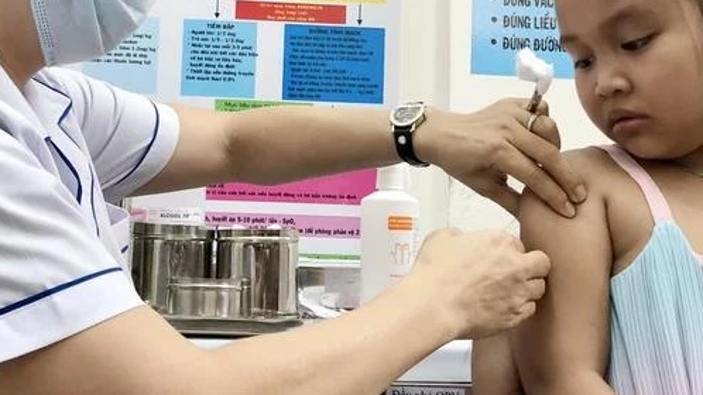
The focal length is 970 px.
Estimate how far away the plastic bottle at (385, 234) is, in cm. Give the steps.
Endpoints: (386, 167), (385, 289)
Real size ≈ 18.0 cm
Size in pixels = √((386 - 385)² + (289 - 167)²) = 122 px
Distance from the camera = focal length · real size / size in pixels = 970 · 18.0 / 122 = 143.1 cm
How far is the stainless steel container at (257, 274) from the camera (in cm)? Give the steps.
Endpoints: (256, 227), (256, 318)
Real size ≈ 13.3 cm
Size in pixels = 318 - 227 = 91 px
Distance from the camera = focal length · real size / size in pixels = 970 · 13.3 / 91 = 141.8 cm
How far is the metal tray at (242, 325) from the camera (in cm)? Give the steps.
Endpoints: (169, 323), (302, 323)
Real size ≈ 18.6 cm
Size in pixels = 302 - 169 = 133 px
Distance from the camera = focal length · real size / size in pixels = 970 · 18.6 / 133 = 135.7 cm
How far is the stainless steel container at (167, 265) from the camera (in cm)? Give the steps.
Endpoints: (163, 221), (163, 312)
Real size ≈ 13.4 cm
Size in pixels = 312 - 221 = 91 px
Distance from the camera = focal length · real size / size in pixels = 970 · 13.4 / 91 = 142.8 cm
